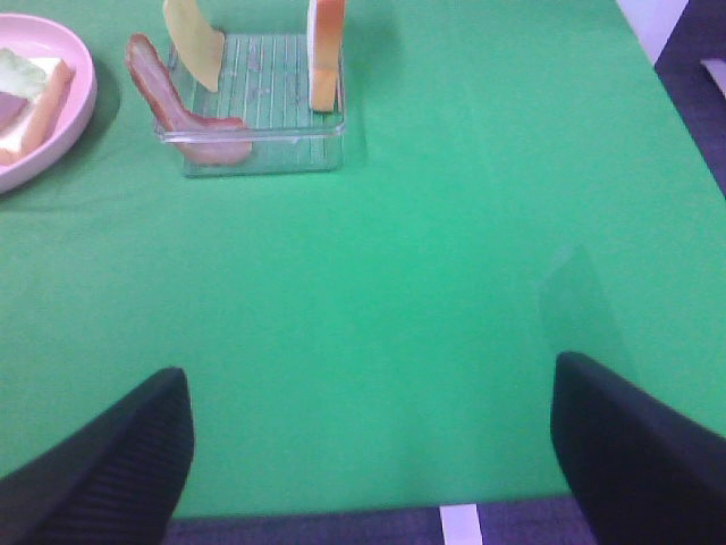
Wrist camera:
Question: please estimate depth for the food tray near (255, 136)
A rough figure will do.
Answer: 0.40 meters

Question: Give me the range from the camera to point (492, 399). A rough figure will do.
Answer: 0.34 meters

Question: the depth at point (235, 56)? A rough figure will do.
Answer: 0.51 meters

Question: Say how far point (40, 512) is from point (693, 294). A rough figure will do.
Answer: 0.40 meters

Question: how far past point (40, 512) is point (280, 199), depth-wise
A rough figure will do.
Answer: 0.35 meters

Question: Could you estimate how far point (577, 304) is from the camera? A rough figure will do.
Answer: 0.37 meters

